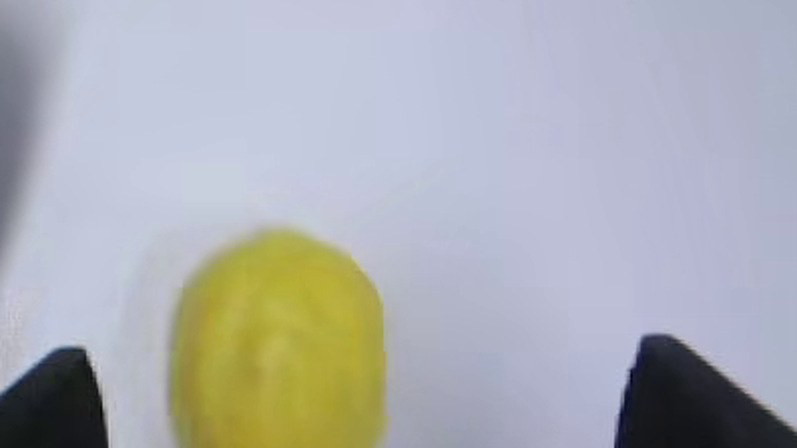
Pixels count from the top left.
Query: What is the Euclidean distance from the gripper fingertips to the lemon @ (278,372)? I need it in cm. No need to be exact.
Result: About 12cm.
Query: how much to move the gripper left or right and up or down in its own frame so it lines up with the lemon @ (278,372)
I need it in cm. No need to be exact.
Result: Left by 2cm / down by 6cm.
